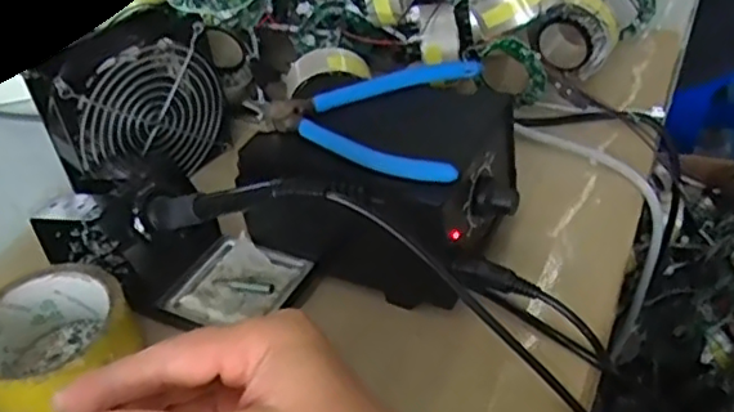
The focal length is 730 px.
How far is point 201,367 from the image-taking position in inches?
11.37

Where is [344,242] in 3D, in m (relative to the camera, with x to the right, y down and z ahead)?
(-0.014, 0.023, 0.456)

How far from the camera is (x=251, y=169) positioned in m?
0.439

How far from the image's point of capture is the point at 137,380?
289 millimetres

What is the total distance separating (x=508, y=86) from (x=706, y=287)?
398 mm

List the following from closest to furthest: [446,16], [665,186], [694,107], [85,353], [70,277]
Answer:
[85,353]
[70,277]
[446,16]
[665,186]
[694,107]

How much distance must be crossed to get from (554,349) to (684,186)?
2.185 ft

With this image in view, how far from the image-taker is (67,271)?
42.8 centimetres

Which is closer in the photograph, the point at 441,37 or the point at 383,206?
the point at 383,206

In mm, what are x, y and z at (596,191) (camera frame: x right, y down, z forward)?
(158, -10, 500)

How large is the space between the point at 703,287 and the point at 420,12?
470mm

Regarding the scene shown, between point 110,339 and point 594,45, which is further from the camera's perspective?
point 594,45

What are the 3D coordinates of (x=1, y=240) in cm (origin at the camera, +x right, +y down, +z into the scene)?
(-26.0, 2.4, 51.7)

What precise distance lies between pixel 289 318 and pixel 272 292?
0.144 meters

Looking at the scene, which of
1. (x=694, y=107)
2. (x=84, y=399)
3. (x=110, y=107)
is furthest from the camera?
(x=694, y=107)

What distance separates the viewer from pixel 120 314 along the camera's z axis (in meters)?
0.401

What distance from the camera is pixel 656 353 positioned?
814 millimetres

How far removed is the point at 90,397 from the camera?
0.288 metres

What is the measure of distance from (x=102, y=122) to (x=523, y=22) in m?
0.313

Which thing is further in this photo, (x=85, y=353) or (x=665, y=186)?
(x=665, y=186)

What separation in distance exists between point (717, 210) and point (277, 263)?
0.748 m

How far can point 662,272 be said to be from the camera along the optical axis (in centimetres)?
85.3

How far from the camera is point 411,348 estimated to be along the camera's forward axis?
40.6 centimetres
